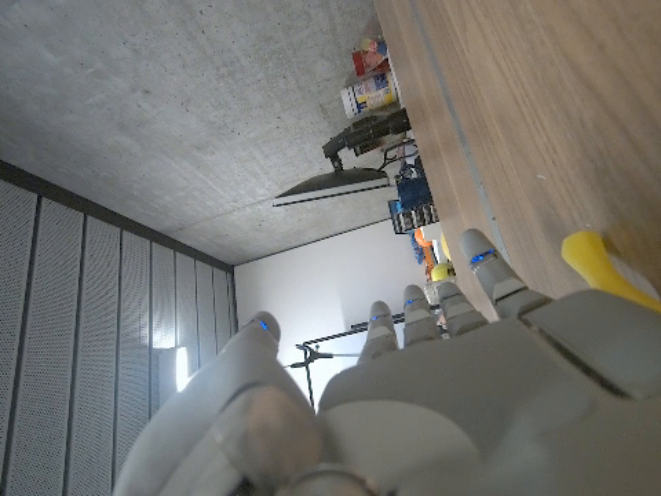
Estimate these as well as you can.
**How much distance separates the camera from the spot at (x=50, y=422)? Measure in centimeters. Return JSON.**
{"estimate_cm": 120.3}

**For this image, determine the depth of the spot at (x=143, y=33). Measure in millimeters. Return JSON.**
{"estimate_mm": 984}

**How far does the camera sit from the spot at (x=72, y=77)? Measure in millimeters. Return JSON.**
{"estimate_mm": 1063}

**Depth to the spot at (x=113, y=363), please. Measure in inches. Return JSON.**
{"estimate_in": 59.5}

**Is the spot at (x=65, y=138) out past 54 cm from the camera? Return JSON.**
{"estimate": true}

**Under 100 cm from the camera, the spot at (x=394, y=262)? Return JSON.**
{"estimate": false}

